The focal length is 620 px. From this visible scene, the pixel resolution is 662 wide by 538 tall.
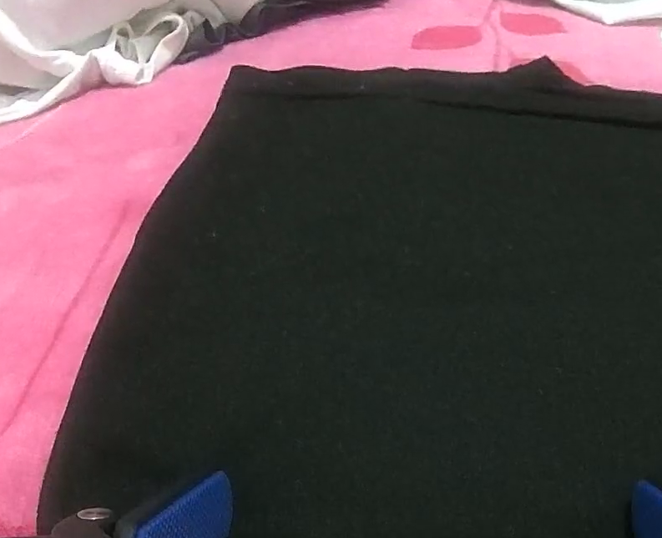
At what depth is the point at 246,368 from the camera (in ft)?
0.57

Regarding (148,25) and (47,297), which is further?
(148,25)

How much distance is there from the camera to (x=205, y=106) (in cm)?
33.1

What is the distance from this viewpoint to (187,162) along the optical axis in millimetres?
260

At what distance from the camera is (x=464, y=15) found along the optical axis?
0.42 meters

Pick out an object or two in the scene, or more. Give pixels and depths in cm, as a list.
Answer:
- flat black folded garment (513, 319): 18.4 cm

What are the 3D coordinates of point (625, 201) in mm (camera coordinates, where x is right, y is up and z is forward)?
(116, 29, 230)

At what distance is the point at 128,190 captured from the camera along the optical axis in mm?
266

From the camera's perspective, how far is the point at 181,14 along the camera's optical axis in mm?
407

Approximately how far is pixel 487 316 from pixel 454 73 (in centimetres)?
18.4

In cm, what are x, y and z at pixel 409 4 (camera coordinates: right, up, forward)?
(5.3, 20.2, 44.4)

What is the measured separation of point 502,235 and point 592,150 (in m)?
0.08

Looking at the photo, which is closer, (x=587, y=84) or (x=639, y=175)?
(x=639, y=175)

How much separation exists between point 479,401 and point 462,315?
3.2cm

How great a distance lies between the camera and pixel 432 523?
0.14m

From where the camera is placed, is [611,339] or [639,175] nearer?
[611,339]

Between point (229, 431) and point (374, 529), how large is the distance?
4.6cm

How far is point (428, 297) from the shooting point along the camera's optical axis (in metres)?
0.19
